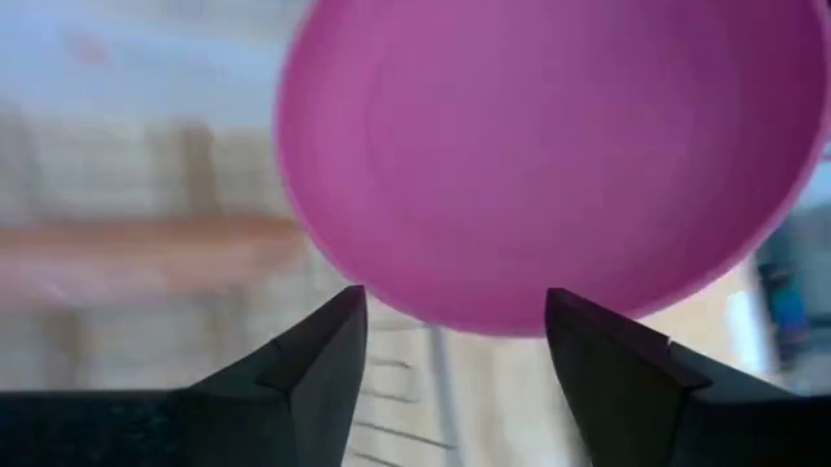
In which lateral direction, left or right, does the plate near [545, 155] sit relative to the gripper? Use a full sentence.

Compared with the jaws, the plate near [545, 155] is off to the right.

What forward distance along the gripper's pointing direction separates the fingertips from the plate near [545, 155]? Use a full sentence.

Along the tool axis, the plate near [545, 155] sits beyond the tool tip by 10.0 cm.

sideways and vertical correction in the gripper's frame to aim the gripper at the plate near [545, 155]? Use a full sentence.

Aligning the claw with the plate near [545, 155] in the gripper's frame takes 4.6 cm right and 2.3 cm up.

